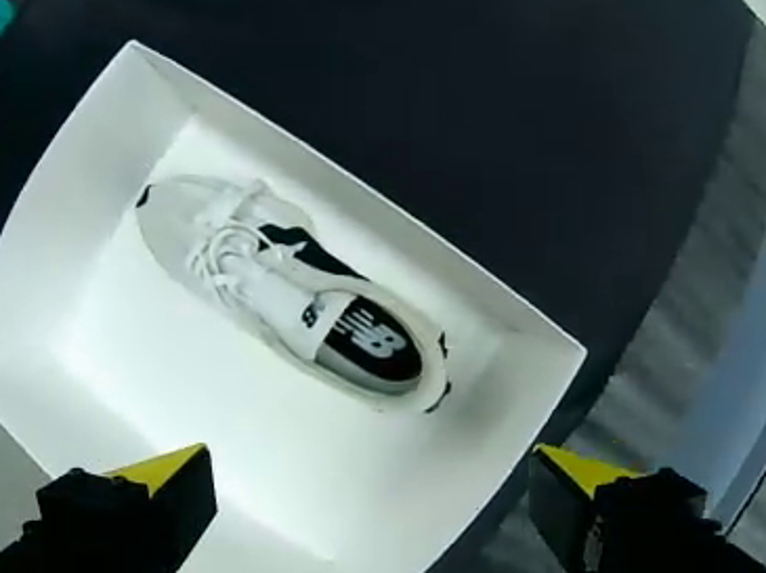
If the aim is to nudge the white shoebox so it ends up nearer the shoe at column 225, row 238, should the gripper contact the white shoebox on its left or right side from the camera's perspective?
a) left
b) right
a
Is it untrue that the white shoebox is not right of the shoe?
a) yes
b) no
b
